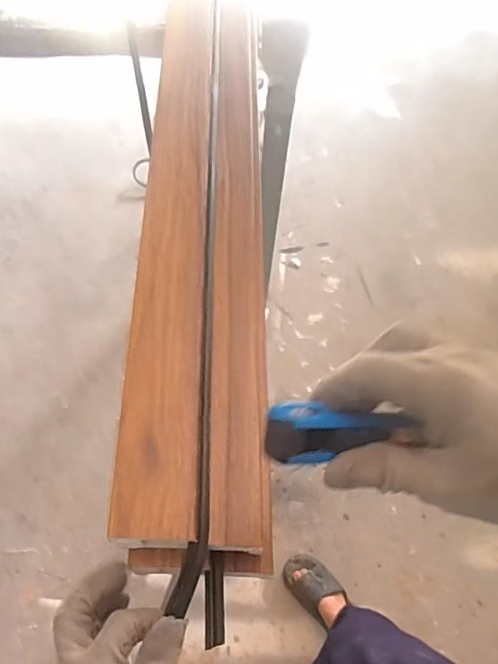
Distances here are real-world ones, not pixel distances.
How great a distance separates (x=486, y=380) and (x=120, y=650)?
0.806 ft

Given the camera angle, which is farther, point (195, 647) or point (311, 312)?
point (311, 312)

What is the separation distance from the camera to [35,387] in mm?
1509

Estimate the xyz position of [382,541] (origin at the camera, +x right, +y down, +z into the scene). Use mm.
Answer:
(343, 543, 1291)

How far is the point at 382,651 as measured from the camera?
0.561 metres

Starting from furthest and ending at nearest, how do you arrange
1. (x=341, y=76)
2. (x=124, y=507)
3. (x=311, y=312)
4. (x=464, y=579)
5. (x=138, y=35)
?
(x=341, y=76) > (x=311, y=312) > (x=464, y=579) > (x=138, y=35) > (x=124, y=507)

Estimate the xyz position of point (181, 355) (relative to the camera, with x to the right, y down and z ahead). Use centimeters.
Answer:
(-5.2, 1.9, 38.0)

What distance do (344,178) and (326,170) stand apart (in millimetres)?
74

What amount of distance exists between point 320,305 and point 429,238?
1.541ft

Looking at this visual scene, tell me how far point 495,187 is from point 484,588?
145.3 cm

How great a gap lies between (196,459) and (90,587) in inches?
4.23

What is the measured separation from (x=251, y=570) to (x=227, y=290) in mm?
220

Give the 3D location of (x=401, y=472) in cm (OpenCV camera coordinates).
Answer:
(7.3, 6.8, 24.6)

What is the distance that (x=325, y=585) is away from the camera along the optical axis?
1171mm

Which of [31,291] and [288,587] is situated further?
[31,291]

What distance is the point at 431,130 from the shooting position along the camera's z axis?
2.214 metres

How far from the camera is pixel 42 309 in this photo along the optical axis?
1.714 meters

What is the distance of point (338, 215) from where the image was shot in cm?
191.8

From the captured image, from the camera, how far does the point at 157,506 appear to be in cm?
31.1

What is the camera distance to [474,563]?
1272 millimetres

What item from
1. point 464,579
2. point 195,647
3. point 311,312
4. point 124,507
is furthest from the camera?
point 311,312

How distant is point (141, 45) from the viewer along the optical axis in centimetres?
84.9

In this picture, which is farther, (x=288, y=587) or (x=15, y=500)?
(x=15, y=500)
